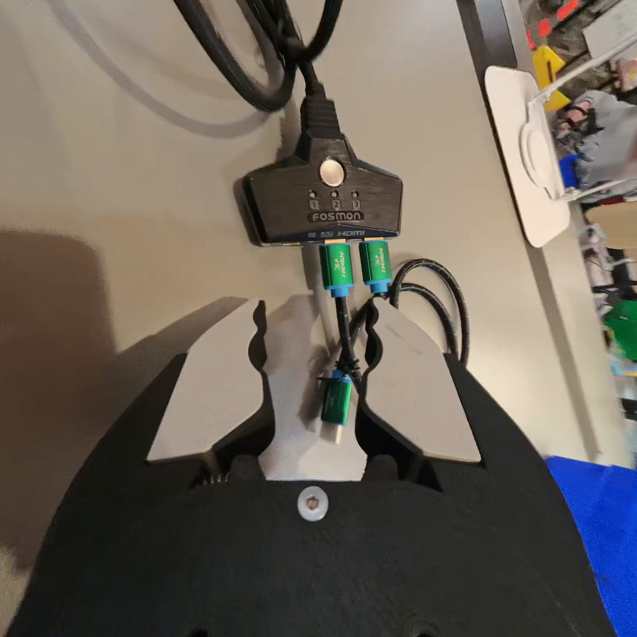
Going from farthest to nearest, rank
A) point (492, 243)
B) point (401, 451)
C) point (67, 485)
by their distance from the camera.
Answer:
point (492, 243) > point (67, 485) > point (401, 451)

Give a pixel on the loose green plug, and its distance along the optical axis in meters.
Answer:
[336, 399], 0.161 meters

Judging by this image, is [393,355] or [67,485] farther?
[67,485]

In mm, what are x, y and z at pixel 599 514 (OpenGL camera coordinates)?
(255, -178, -243)

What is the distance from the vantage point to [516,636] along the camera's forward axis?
3.6 cm

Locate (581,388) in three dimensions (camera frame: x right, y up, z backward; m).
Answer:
(0.389, -0.103, -0.396)

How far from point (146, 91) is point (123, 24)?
32mm

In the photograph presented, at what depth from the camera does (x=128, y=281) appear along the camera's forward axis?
0.127 m

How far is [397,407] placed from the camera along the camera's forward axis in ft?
0.238

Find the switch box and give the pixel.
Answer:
(322, 203)

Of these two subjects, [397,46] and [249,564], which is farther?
[397,46]

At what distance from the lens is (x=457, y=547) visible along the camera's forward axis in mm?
44

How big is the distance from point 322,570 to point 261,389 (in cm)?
4.5

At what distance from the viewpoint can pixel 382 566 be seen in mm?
42

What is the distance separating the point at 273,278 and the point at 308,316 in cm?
3.3

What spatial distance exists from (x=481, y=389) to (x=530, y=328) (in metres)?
0.332

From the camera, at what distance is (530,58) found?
398mm

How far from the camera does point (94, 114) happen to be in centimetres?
12.5

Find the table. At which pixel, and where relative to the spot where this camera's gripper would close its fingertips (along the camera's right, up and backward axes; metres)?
(103, 138), offset (-0.101, 0.077, 0.018)

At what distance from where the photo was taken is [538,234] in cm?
35.6
